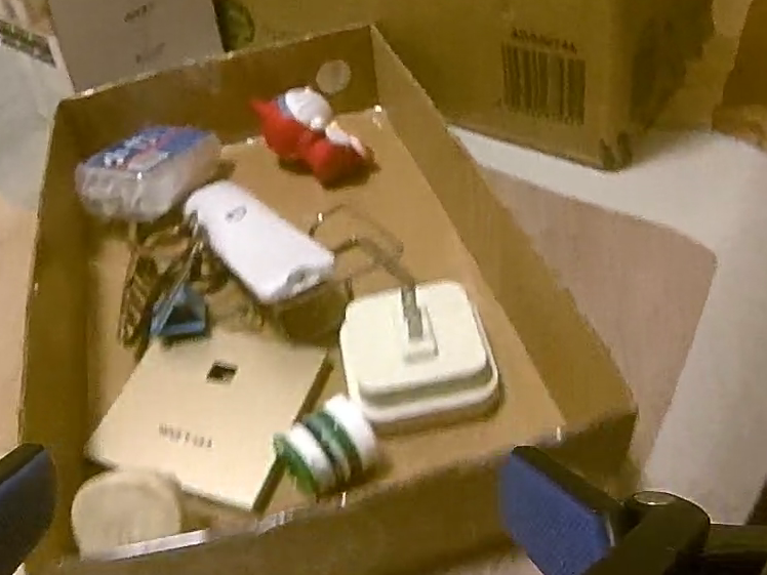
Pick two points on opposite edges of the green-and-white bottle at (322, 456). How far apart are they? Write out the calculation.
Real size ≈ 3.6 cm
Endpoints: (294, 477), (370, 422)
Size in pixels = sqrt((370 - 294)^2 + (477 - 422)^2) = 94 px
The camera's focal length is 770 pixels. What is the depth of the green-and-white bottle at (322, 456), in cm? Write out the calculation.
Distance from the camera = focal length * real size / size in pixels = 770 * 3.6 / 94 = 29.5 cm
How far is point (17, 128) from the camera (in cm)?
59.8
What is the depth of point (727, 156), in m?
0.41
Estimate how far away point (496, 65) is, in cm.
43.2
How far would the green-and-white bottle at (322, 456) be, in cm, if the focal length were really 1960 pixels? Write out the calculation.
Distance from the camera = focal length * real size / size in pixels = 1960 * 3.6 / 94 = 75.1 cm
